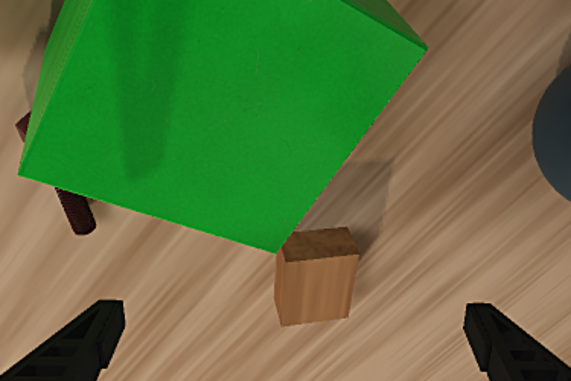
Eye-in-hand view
> What about the spot at pixel (293, 375), within 33 centimetres of the jaw tips? True or false?
True.
> Quick one: fingertip distance to the cube @ (210, 57) (centimetres)? Roughly is fine. Answer in a sentence.
The gap is 6 centimetres.
> To center the gripper on the spot at pixel (61, 233), go left or right? Tell me briefly.
Left, as far as I can tell.
> Are my fingertips within 4.1 centimetres of the block @ (315, 276)? True or false?
False.
